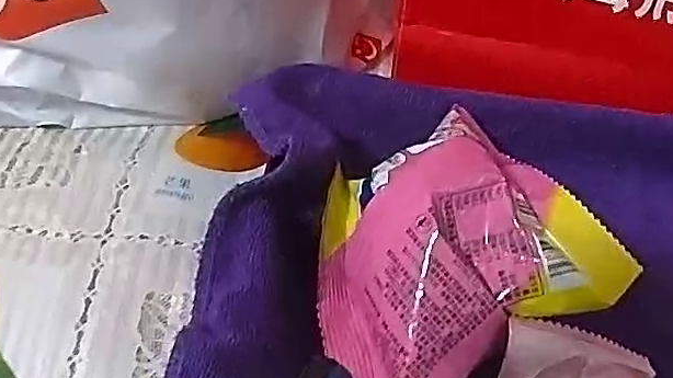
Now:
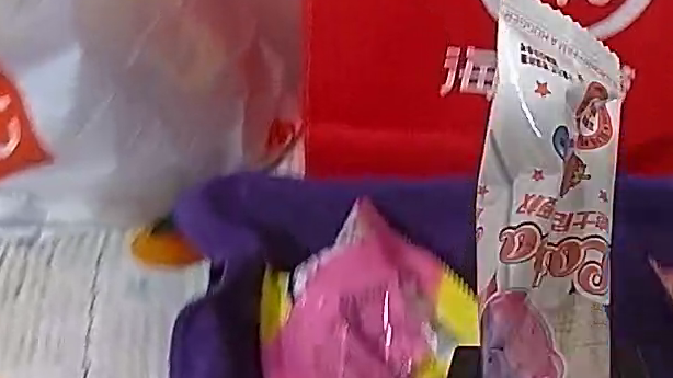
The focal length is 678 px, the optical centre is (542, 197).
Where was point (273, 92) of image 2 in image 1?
[360, 2]
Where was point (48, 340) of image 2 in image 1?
[59, 236]
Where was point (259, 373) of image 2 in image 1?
[312, 293]
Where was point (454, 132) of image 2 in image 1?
[569, 50]
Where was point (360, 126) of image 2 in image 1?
[462, 32]
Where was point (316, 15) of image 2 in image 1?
out of view
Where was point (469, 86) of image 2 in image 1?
out of view
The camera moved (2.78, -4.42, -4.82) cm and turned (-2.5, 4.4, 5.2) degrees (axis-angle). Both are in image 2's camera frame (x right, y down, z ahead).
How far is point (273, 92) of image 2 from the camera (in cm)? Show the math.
Match in image 1: (360, 2)
Lens distortion: too large to triangulate
Depth by eye: about 36.2 cm
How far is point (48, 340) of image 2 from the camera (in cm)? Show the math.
Match in image 1: (59, 236)
Lens distortion: too large to triangulate
Depth by eye: about 25.1 cm
